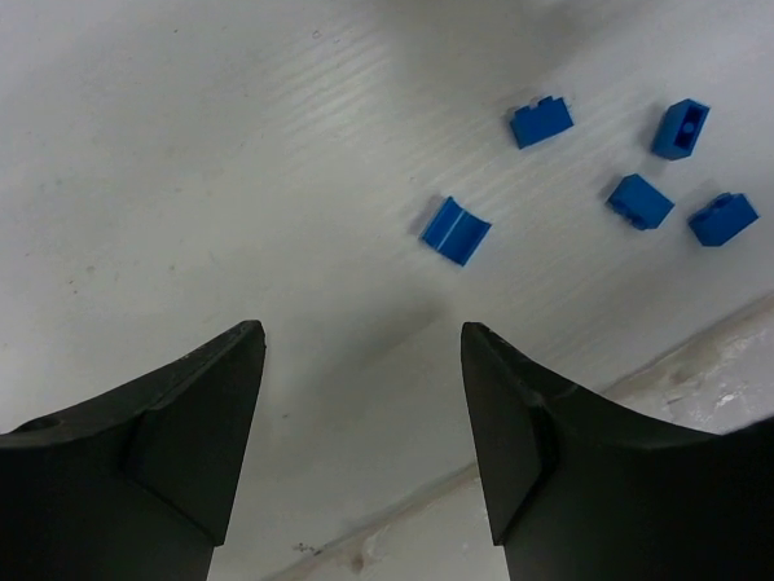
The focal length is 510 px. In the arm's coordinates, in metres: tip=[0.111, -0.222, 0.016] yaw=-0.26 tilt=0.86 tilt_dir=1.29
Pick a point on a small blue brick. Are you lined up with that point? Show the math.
Small blue brick: at (729, 212)
Going straight down, the gripper lands at: (369, 327)
Error right in the picture: about 0.113 m
Error up in the picture: about 0.035 m
Picture right, in the arm's axes = (cos(yaw), sin(yaw)) = (cos(-0.26), sin(-0.26)) = (0.966, -0.257)
Picture up, in the arm's axes = (-sin(yaw), cos(yaw)) = (0.257, 0.966)
Move = error right * picture right + error up * picture up = 0.113 * (0.966, -0.257) + 0.035 * (0.257, 0.966) = (0.118, 0.005) m
Goal = tip + move = (0.111, -0.222) + (0.118, 0.005) = (0.229, -0.217) m
Length of the move = sqrt(0.118^2 + 0.005^2) = 0.118 m
Lined up (within 0.02 m)? 0.118 >= 0.02, so no
